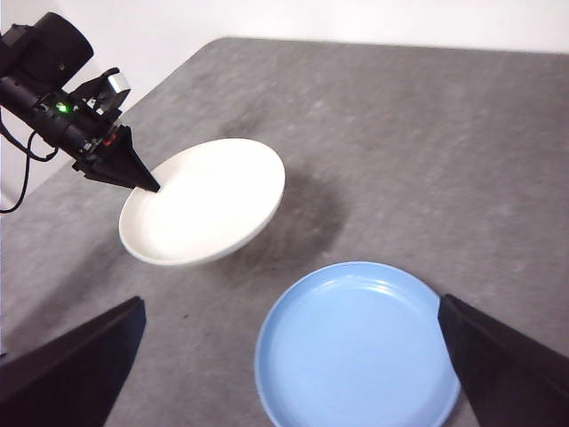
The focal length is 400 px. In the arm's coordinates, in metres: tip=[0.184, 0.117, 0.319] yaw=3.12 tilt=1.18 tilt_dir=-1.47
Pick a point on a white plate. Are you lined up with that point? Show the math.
White plate: at (202, 200)
Spot straight below the gripper: below the image
Gap right in the image ≈ -0.164 m
Gap up in the image ≈ 0.280 m
Image right, in the arm's axes = (cos(yaw), sin(yaw)) = (cos(3.12), sin(3.12)) = (-1.000, 0.022)
Image up, in the arm's axes = (-sin(yaw), cos(yaw)) = (-0.022, -1.000)
Move = gap right · image right + gap up · image up = -0.164 · (-1.000, 0.022) + 0.280 · (-0.022, -1.000) = (0.158, -0.284) m
New position = tip + move = (0.184, 0.117) + (0.158, -0.284) = (0.342, -0.167) m
Distance to move = √(0.158² + (-0.284)²) = 0.325 m
Lined up (within 0.02 m)? 0.325 ≥ 0.02, so no
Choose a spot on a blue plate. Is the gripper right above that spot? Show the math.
Blue plate: at (359, 346)
Spot straight below the gripper: below the image
Gap right in the image ≈ -0.014 m
Gap up in the image ≈ 0.130 m
Image right, in the arm's axes = (cos(yaw), sin(yaw)) = (cos(3.12), sin(3.12)) = (-1.000, 0.022)
Image up, in the arm's axes = (-sin(yaw), cos(yaw)) = (-0.022, -1.000)
Move = gap right · image right + gap up · image up = -0.014 · (-1.000, 0.022) + 0.130 · (-0.022, -1.000) = (0.011, -0.130) m
New position = tip + move = (0.184, 0.117) + (0.011, -0.130) = (0.195, -0.013) m
Distance to move = √(0.011² + (-0.130)²) = 0.130 m
Lined up (within 0.02 m)? 0.130 ≥ 0.02, so no
